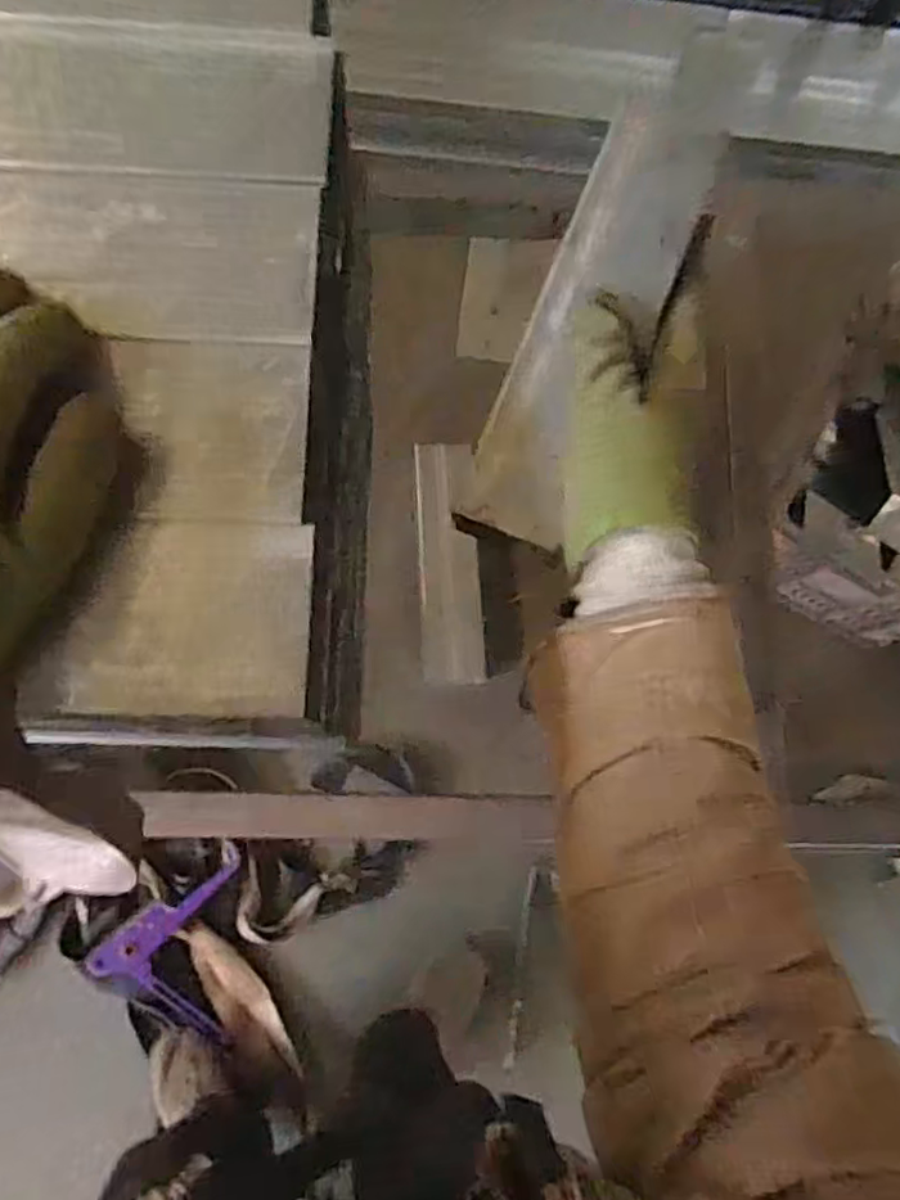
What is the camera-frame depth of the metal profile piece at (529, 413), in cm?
40.0
